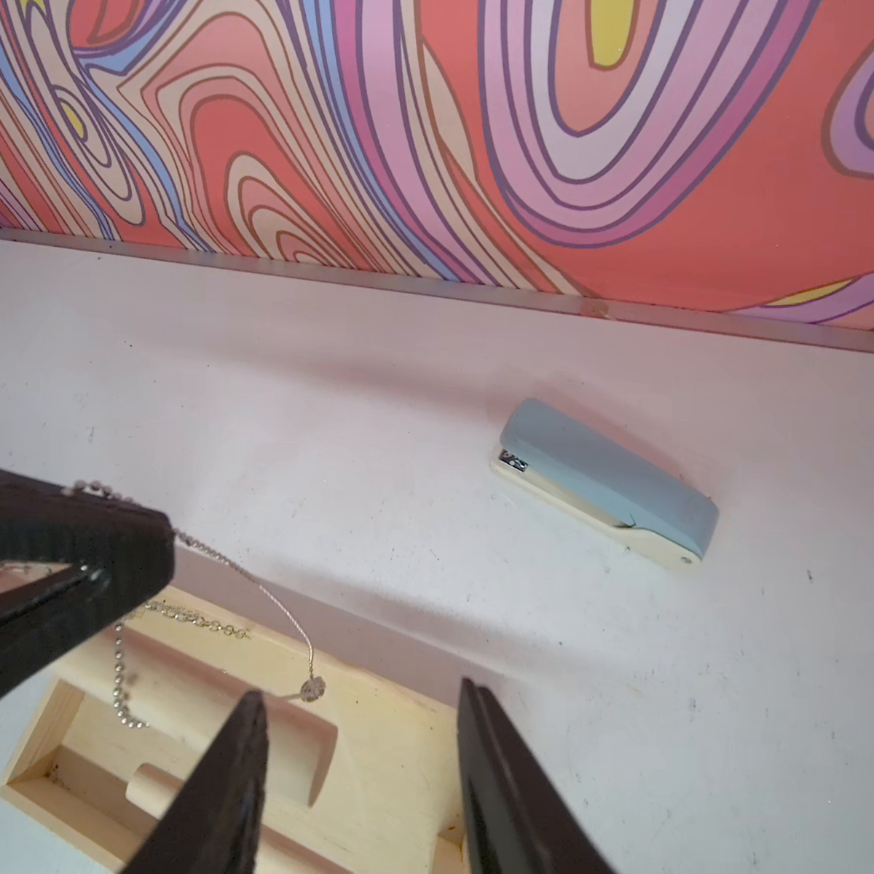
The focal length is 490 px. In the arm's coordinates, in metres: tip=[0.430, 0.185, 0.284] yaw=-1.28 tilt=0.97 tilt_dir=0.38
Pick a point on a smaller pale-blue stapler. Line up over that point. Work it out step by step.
Smaller pale-blue stapler: pixel (560, 459)
Going straight down, the gripper lands at: (427, 722)
Error right in the image ≈ 0.100 m
Error up in the image ≈ 0.145 m
Image right, in the arm's axes = (cos(yaw), sin(yaw)) = (cos(-1.28), sin(-1.28)) = (0.287, -0.958)
Image up, in the arm's axes = (-sin(yaw), cos(yaw)) = (0.958, 0.287)
Move = error right × image right + error up × image up = 0.100 × (0.287, -0.958) + 0.145 × (0.958, 0.287) = (0.168, -0.054) m
Goal = tip + move = (0.430, 0.185) + (0.168, -0.054) = (0.598, 0.131) m
Length of the move = √(0.168² + (-0.054)²) = 0.176 m
Lined up before the move (within 0.02 m)? 0.176 ≥ 0.02, so no
